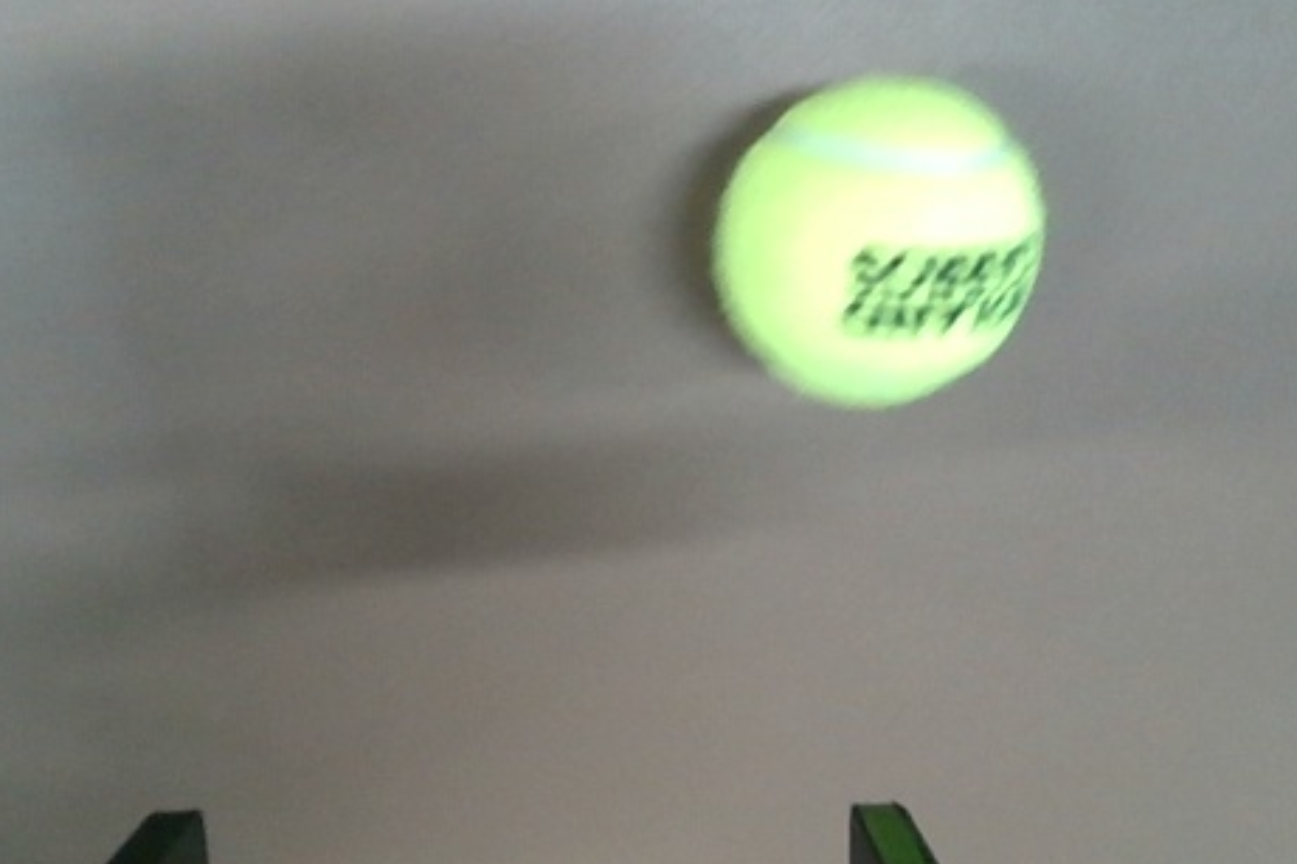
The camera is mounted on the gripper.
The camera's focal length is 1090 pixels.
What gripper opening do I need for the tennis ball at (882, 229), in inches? Roughly 2.7 in.
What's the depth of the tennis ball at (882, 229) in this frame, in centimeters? Roughly 20.8 cm.
